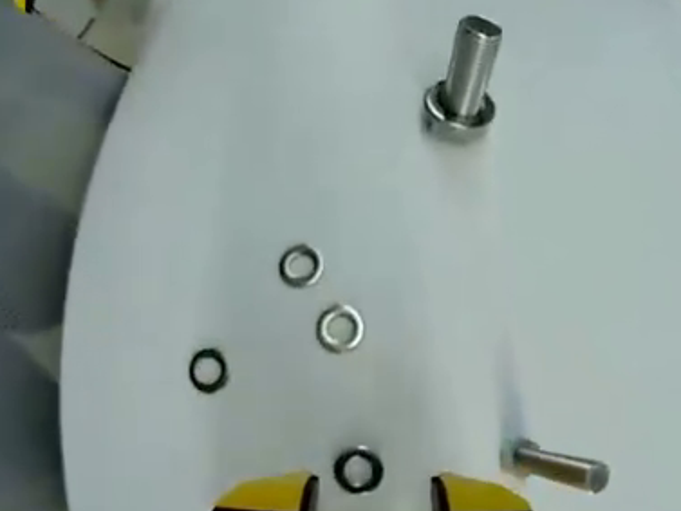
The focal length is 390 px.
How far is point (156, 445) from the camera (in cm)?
14.2
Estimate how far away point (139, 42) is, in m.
0.22
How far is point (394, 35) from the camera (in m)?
0.20
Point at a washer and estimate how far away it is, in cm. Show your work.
Location: (340, 311)
Opposite edges: (334, 306), (345, 350)
Size in pixels = √((345 − 334)² + (350 − 306)²) = 45 px
Physical size ≈ 1.8 cm
Depth = focal length × physical size / size in pixels = 390 × 1.8 / 45 = 15.6 cm
